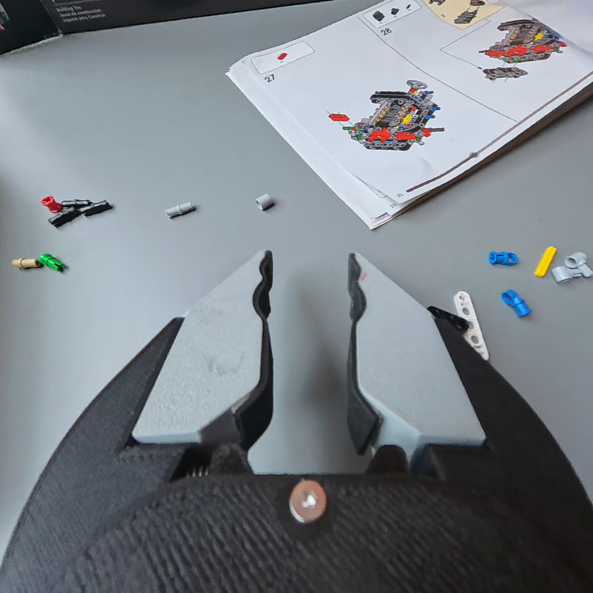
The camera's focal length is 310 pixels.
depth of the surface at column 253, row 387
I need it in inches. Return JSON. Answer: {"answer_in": 3}
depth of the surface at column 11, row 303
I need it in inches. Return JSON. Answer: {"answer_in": 7}
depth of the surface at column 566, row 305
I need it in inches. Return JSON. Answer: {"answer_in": 7}
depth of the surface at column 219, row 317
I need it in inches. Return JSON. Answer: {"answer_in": 4}
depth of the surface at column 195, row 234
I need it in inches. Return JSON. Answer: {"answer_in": 8}
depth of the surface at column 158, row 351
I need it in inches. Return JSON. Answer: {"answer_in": 3}
